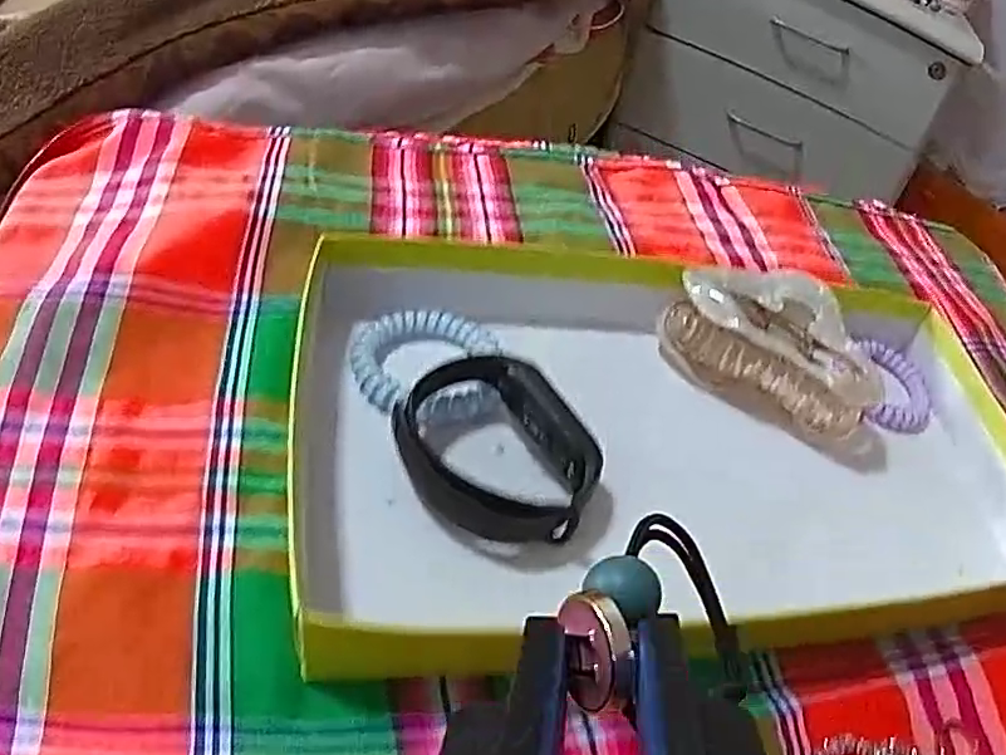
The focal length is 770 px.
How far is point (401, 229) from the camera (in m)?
0.317
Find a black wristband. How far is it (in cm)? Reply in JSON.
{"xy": [506, 519], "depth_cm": 21.7}
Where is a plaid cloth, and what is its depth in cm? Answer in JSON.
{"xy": [67, 677], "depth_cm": 16.0}
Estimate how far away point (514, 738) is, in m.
0.089
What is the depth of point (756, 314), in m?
0.295
